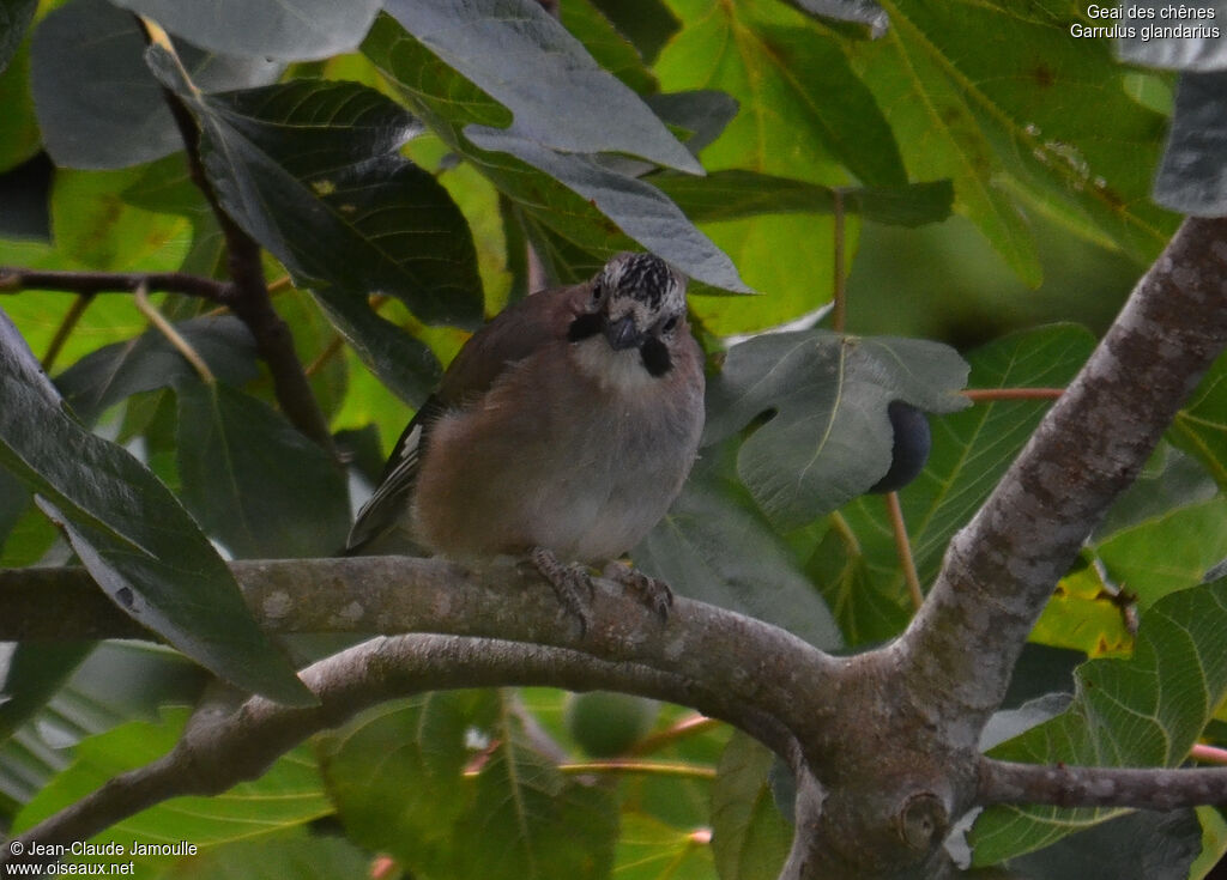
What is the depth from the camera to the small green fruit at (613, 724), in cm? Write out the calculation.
Edge pixels: (566, 716), (658, 716)
Actual size parallel to the image plane: about 3.9 cm
Apparent size = 658 - 566 = 92 px
Focal length: about 24850 px
Distance from the camera = focal length * actual size / apparent size = 24850 * 3.9 / 92 = 1053.4 cm
